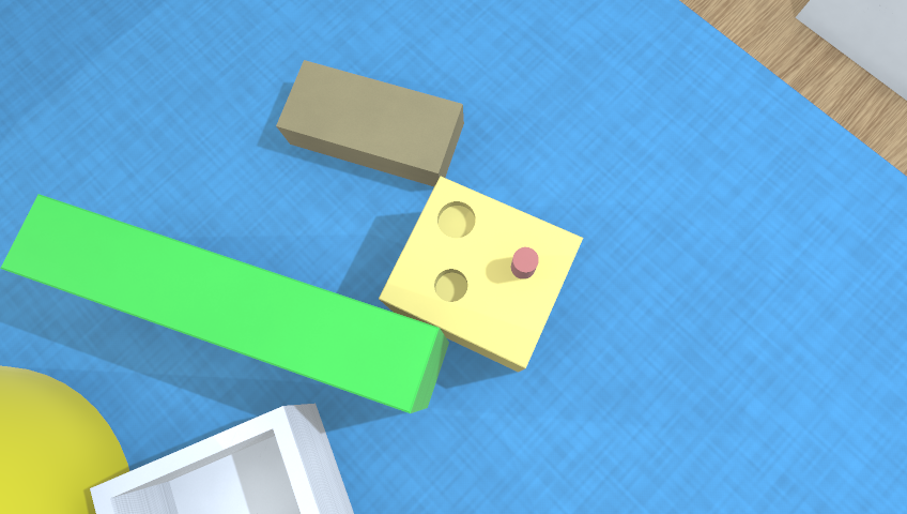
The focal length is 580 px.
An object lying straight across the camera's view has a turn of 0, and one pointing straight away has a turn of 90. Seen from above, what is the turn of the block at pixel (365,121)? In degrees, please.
18
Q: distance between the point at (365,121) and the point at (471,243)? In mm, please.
109
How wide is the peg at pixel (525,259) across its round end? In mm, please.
12
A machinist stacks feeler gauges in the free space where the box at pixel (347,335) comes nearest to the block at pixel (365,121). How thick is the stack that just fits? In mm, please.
87
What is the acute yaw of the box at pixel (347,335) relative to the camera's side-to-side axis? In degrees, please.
19
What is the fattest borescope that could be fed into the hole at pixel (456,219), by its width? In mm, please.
19
